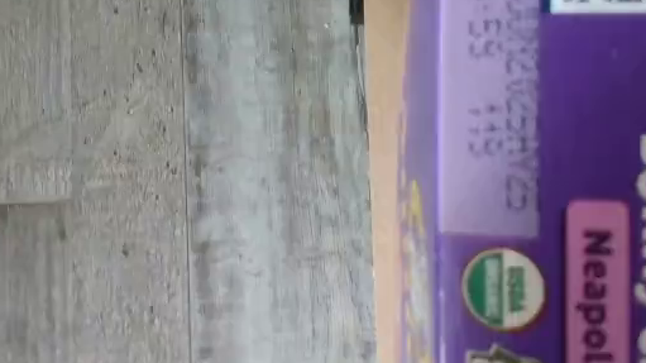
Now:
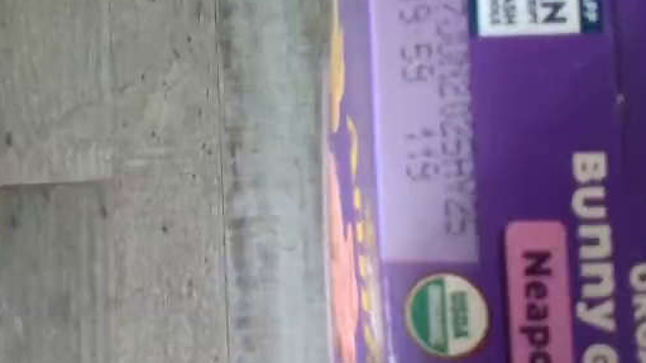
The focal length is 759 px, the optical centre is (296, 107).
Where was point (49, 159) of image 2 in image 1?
[8, 179]
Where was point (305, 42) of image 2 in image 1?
[275, 55]
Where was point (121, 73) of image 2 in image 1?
[83, 89]
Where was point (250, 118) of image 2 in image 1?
[216, 136]
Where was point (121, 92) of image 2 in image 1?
[83, 109]
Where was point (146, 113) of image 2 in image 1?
[107, 130]
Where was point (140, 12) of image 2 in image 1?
[103, 24]
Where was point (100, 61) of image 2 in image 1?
[61, 76]
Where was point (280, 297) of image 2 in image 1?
[245, 326]
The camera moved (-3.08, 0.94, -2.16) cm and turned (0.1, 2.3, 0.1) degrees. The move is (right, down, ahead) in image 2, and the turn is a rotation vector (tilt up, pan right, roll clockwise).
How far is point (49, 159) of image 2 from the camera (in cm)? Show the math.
Match in image 1: (8, 179)
Lens distortion: small
Corrected for the turn = (8, 179) rotated by (-0.1, -2.3, -0.1) degrees = (-27, 182)
Shift in x = -27 - 49 = -76 px
Pixels from centre = -27 - 296 = -323 px
Depth = (focal length * move right - pixels from centre * move ahead) / shift = (759 * (-3.08) - (-323) * (-2.16)) / (-76) = (-2337.72 - 697.68) / (-76) = -3035.4 / (-76) = 39.9 cm
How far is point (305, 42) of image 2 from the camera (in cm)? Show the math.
Match in image 1: (275, 55)
Lens distortion: small
Corrected for the turn = (275, 55) rotated by (-0.1, -2.3, -0.1) degrees = (244, 56)
Shift in x = 244 - 305 = -61 px
Pixels from centre = 244 - 296 = -52 px
Depth = (focal length * move right - pixels from centre * move ahead) / shift = (759 * (-3.08) - (-52) * (-2.16)) / (-61) = (-2337.72 - 112.32) / (-61) = -2450.04 / (-61) = 40.2 cm
